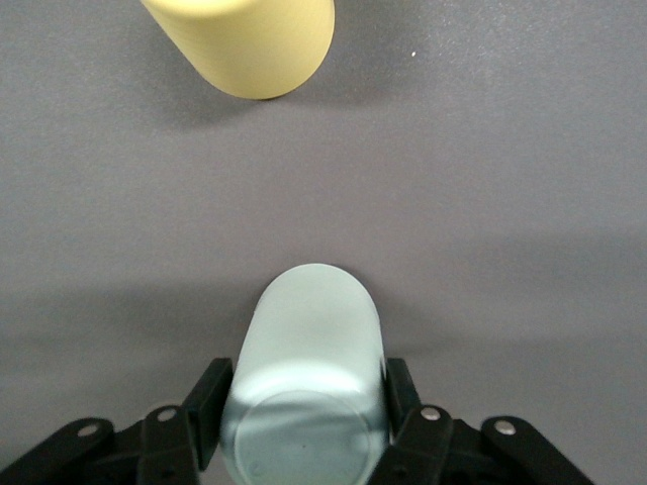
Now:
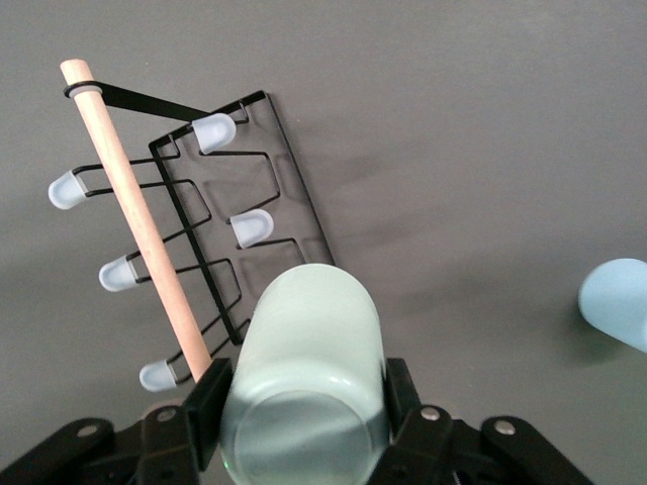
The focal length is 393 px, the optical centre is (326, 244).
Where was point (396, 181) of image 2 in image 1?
[20, 394]
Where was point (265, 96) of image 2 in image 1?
out of view
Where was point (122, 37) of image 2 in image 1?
out of view
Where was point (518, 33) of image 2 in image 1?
[236, 213]
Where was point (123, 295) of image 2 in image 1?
out of view
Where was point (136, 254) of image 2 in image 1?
out of view
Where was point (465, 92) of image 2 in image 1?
[143, 284]
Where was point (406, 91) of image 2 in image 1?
[46, 260]
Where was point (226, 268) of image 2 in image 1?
out of view
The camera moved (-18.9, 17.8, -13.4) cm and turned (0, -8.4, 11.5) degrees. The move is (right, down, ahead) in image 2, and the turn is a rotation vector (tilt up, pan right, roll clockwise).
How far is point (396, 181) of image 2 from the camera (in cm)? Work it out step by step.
Match in image 1: (20, 394)
Lens distortion: small
With the camera's turn undone = (20, 394) rotated by (0, 8.4, -11.5) degrees = (135, 428)
Parallax in x = 135 − 396 = -261 px
Pixels from centre = 135 − 326 = -191 px
Depth = (focal length × move right − pixels from centre × move ahead) / parallax = (393 × (-18.9) − (-191) × (-13.4)) / (-261) = (-7427.7 − 2559.4) / (-261) = -9987.1 / (-261) = 38.3 cm
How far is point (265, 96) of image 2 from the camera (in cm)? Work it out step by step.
Match in image 1: out of view, so can't triangulate
Depth by eye ≈ 37.2 cm
